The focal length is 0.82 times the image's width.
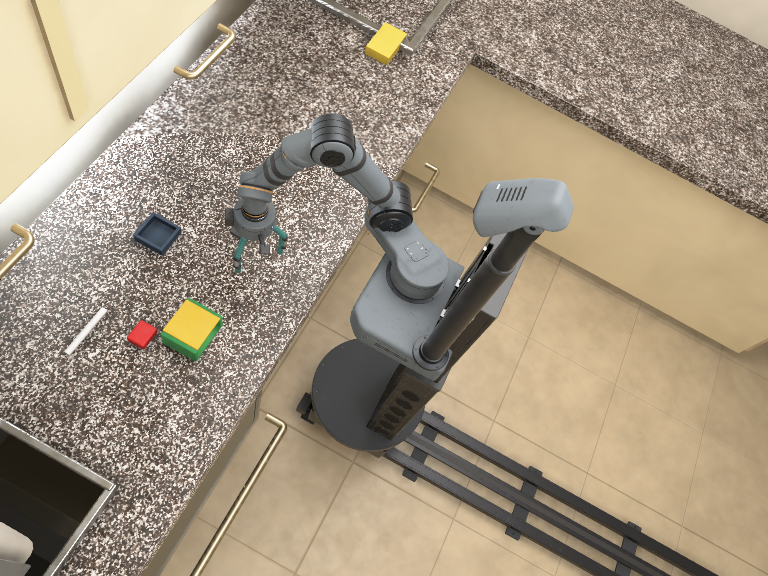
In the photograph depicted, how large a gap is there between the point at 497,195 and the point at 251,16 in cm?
156.3

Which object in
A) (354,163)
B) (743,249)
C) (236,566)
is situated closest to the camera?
(354,163)

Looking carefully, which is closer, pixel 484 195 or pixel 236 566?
pixel 484 195

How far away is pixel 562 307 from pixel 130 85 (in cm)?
207.9

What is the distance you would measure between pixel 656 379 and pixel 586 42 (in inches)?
60.87

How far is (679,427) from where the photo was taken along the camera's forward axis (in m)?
2.865

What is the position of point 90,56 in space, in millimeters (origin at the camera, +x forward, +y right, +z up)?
(858, -399, 315)

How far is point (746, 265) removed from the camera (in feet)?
8.515

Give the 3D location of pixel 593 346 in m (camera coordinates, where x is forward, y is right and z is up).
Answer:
(2.960, 0.982, -0.274)

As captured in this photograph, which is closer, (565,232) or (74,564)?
(74,564)

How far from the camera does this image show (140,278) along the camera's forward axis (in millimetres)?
1669

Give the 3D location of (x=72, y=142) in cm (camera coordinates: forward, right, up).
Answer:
(200.7, -99.0, 46.3)

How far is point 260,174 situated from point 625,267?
6.829 ft

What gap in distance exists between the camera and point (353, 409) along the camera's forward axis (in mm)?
2325

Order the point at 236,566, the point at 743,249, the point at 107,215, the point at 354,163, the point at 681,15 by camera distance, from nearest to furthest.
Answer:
the point at 354,163, the point at 107,215, the point at 236,566, the point at 743,249, the point at 681,15

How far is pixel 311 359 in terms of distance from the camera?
2640 millimetres

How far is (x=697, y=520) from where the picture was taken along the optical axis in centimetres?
268.3

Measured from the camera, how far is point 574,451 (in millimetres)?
2705

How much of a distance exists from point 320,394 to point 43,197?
3.722 feet

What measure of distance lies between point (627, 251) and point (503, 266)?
1.972 metres

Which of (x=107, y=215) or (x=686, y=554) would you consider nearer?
(x=107, y=215)

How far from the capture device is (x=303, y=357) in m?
2.637

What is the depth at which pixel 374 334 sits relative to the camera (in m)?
1.512
